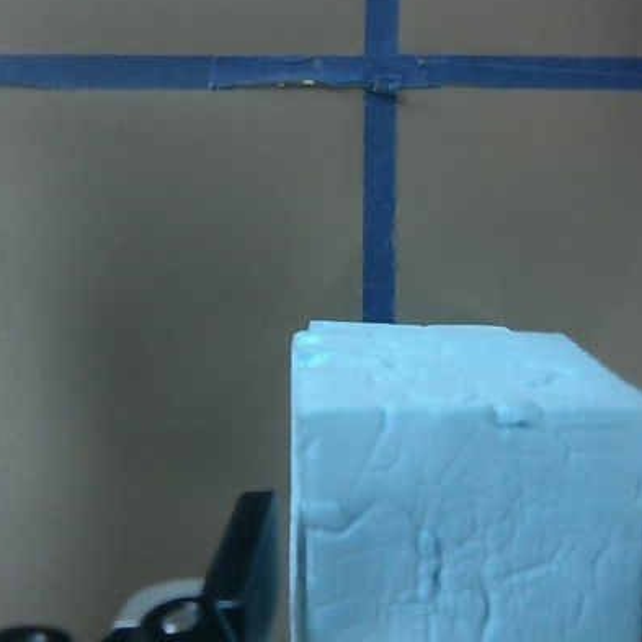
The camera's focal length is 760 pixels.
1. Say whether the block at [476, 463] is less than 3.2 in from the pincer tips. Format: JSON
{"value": true}
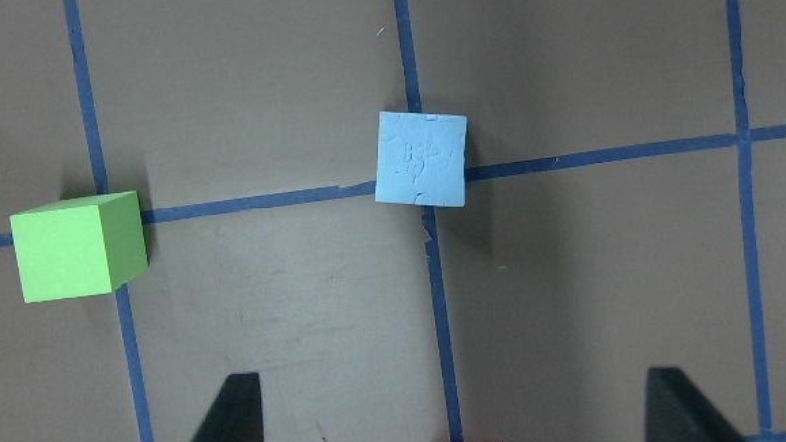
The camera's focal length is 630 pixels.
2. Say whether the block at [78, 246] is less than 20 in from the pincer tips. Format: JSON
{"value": true}
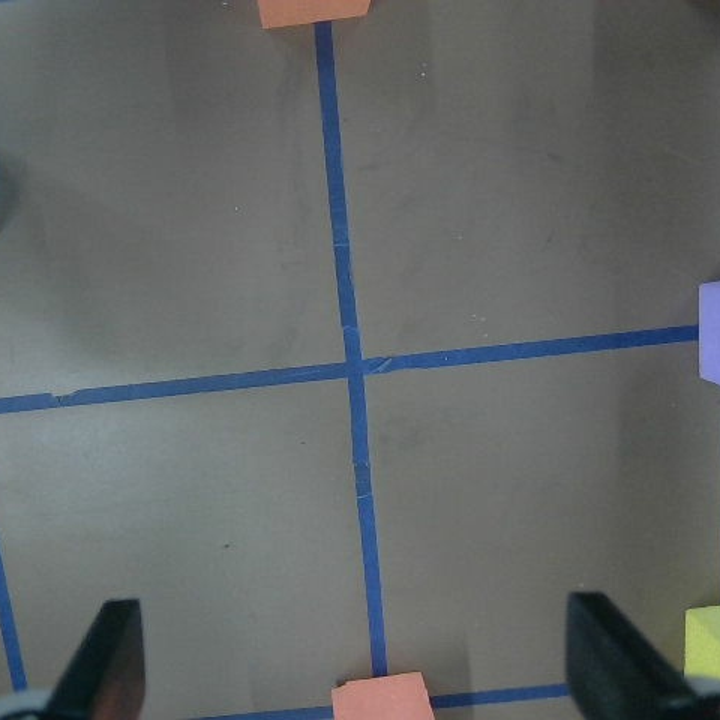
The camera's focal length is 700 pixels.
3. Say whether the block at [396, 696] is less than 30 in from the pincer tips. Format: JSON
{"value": true}
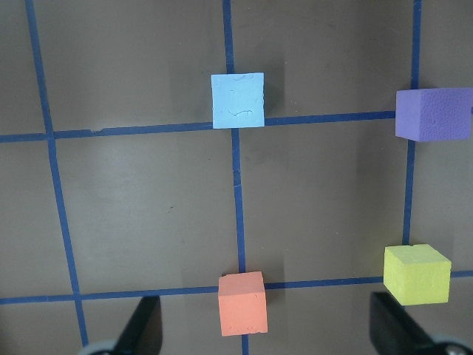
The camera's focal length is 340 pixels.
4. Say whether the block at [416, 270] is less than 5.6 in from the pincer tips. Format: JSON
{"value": false}
